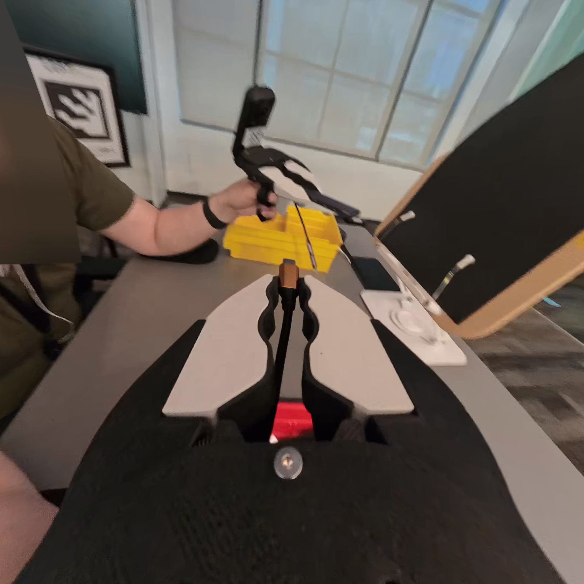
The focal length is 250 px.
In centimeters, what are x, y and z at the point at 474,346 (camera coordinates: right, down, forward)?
(125.7, 37.5, 169.2)

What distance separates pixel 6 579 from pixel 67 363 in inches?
9.53

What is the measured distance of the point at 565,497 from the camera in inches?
13.05

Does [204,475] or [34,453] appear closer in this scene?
[204,475]

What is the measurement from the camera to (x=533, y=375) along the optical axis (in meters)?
1.578

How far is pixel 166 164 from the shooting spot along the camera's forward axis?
2.673 meters

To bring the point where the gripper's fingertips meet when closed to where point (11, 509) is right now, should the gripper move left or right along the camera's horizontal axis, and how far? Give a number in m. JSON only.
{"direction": "left", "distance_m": 0.218}

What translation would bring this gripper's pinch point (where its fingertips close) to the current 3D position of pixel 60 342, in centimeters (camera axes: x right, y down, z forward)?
(-41.3, 9.7, 29.4)

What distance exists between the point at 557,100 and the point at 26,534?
0.802 m

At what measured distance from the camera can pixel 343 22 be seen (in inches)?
89.98

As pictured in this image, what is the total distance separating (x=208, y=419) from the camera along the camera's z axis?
6.3cm

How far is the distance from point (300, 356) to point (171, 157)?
3006 mm

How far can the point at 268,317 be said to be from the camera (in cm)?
10.0

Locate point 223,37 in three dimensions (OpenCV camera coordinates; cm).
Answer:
(-62.3, -231.3, 222.7)

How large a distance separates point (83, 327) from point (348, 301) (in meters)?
0.473

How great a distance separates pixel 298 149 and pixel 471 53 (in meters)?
2.003

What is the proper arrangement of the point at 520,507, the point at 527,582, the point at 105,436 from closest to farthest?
the point at 527,582 < the point at 105,436 < the point at 520,507

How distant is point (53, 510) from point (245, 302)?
28.0cm

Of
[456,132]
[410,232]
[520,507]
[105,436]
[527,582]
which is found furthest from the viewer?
[456,132]

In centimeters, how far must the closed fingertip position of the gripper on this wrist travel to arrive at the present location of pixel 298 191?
24.2

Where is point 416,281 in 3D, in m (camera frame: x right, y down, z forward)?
(0.221, -0.019, 0.435)

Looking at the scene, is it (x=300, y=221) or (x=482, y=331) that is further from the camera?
(x=300, y=221)

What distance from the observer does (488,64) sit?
255.7 cm

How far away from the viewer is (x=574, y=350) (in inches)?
74.64

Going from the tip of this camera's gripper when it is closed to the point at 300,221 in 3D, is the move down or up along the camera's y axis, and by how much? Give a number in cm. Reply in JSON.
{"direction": "up", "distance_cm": 21.8}

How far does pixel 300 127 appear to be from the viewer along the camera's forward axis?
2.733 m

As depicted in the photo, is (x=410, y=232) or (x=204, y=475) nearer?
(x=204, y=475)
